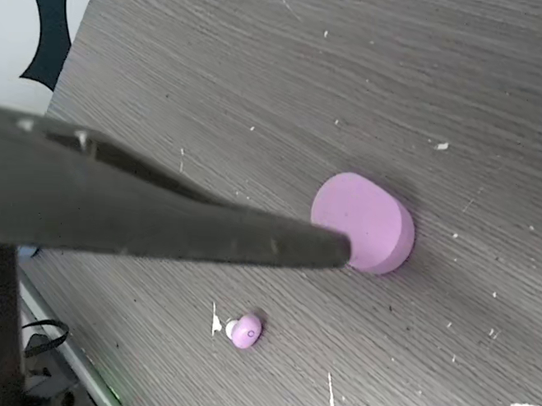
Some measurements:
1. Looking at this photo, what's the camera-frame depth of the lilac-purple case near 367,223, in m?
0.291
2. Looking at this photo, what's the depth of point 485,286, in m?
0.267
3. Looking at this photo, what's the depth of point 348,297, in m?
0.313
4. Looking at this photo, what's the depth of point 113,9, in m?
0.546
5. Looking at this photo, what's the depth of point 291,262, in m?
0.105
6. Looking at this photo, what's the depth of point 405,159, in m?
0.315
